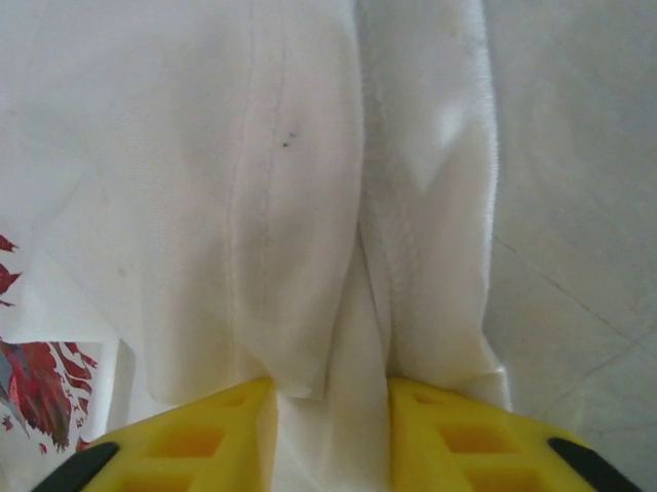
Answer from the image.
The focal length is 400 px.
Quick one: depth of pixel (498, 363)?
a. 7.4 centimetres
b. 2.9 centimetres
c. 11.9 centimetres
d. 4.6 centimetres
a
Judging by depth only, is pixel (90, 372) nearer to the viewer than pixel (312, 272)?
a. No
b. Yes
a
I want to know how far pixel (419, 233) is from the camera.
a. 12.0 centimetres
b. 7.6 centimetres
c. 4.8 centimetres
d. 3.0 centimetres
b
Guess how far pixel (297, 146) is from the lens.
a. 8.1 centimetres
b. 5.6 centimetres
a
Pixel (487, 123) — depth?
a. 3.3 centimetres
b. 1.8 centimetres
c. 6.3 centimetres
c
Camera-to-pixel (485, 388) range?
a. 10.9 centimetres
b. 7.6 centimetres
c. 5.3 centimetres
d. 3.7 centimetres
b
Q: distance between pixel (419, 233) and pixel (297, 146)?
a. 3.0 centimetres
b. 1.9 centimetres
a
